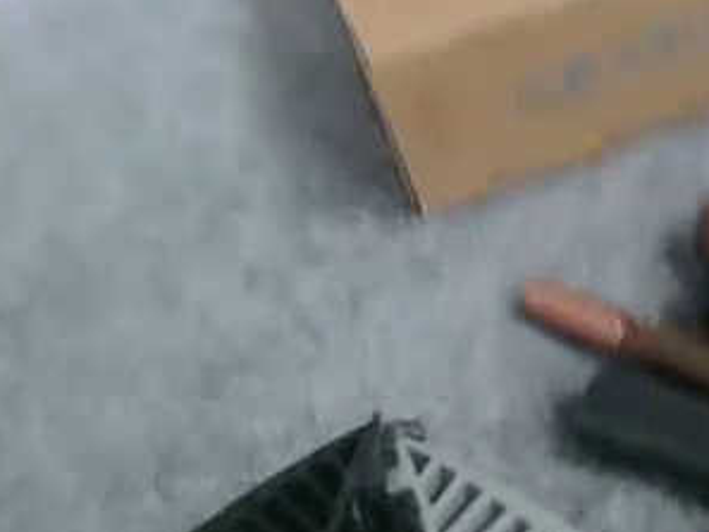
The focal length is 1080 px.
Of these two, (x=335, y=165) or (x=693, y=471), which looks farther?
(x=335, y=165)

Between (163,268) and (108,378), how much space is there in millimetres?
36

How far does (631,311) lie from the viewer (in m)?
0.233

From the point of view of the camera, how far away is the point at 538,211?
0.864 feet

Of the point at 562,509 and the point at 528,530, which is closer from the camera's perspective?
the point at 528,530

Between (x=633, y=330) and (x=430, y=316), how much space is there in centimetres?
5.1

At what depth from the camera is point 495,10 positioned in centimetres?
23.2

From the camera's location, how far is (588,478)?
207 mm

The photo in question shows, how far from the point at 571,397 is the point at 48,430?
0.419 ft

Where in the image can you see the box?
[640, 20]

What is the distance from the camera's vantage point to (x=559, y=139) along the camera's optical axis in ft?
0.844

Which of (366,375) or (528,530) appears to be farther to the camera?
(366,375)

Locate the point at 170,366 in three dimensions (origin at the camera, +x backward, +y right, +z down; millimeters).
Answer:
(-268, -45, 25)

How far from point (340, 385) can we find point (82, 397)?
68 mm

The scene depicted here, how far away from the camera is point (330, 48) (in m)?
0.343

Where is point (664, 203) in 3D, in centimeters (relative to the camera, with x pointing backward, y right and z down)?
(-25.1, 7.4, -1.5)

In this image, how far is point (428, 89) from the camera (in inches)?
9.46

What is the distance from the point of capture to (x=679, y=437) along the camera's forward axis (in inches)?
7.58
